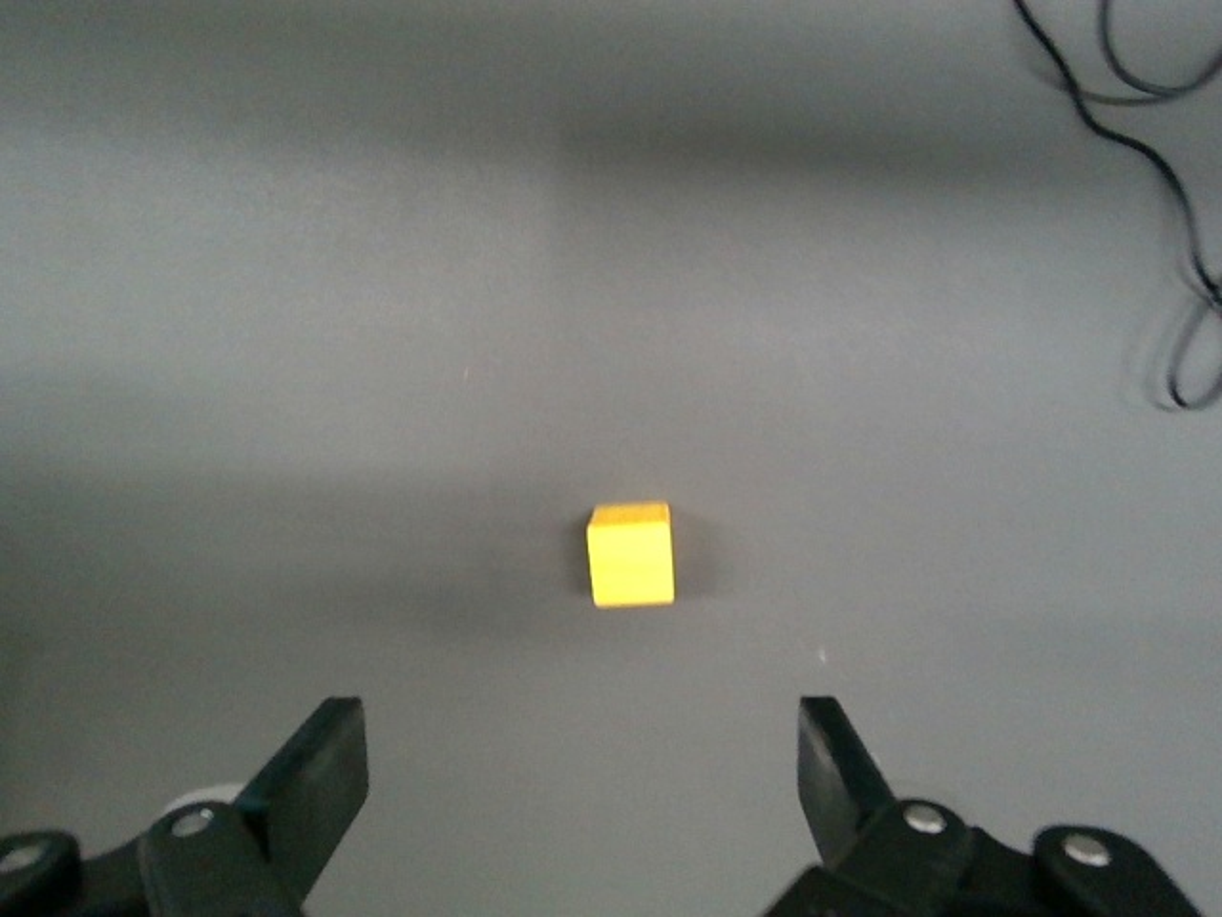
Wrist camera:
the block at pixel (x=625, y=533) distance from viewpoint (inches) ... 17.9
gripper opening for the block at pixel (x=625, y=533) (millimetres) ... 49
